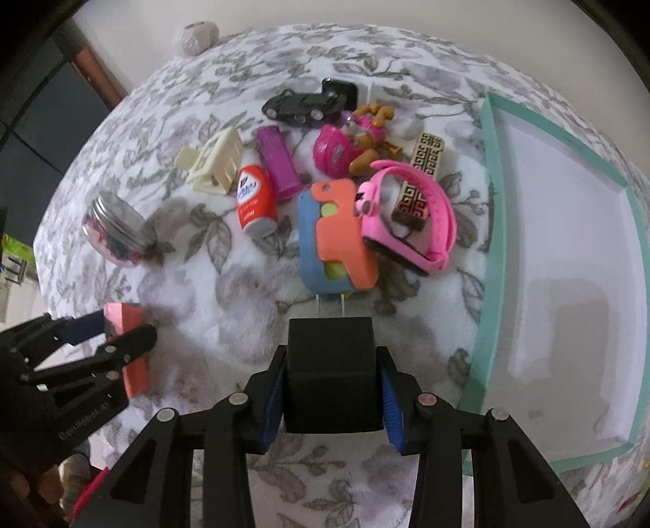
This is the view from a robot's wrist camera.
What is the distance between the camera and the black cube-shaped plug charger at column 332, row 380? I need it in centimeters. 8.6cm.
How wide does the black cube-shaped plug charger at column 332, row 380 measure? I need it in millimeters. 35mm.
